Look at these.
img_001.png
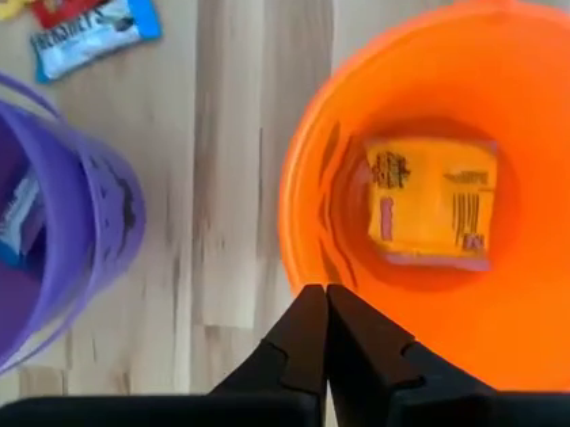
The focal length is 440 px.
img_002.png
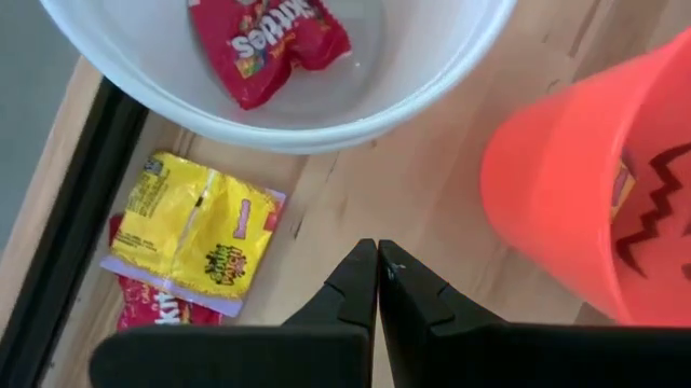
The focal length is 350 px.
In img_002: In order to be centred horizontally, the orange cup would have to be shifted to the left.
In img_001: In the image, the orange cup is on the right.
